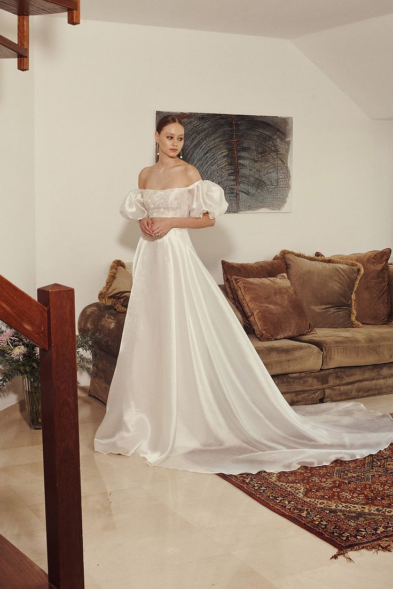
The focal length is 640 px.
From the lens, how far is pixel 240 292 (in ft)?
14.4

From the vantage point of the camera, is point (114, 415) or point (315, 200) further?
point (315, 200)

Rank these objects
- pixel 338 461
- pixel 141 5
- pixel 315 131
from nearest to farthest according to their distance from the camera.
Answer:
pixel 338 461, pixel 141 5, pixel 315 131

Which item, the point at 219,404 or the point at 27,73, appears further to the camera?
the point at 27,73

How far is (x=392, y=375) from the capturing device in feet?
14.9

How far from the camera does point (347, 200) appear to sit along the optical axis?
5520 millimetres

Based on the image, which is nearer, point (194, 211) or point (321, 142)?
point (194, 211)

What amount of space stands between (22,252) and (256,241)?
1.89m

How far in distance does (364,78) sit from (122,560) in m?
4.21

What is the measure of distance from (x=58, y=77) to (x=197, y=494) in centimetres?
303

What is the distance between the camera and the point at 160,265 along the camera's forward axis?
11.4ft

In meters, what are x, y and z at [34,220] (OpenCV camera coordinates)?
(-1.13, -0.52, 4.48)

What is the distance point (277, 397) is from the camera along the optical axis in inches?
135

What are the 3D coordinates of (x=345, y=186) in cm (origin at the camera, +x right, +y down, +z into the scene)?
(128, -93, 549)

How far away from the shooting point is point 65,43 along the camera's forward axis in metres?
4.43

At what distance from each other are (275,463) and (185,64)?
307 centimetres

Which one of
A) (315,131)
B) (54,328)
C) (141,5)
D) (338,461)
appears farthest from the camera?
(315,131)

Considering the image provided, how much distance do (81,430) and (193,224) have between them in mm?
1407

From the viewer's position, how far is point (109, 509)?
2.76 meters

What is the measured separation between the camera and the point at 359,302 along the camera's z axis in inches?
193

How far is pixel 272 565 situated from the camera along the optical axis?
2.28 metres

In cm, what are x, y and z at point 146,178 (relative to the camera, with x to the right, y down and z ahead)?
(-29, -67, 366)

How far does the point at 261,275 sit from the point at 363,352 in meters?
0.92
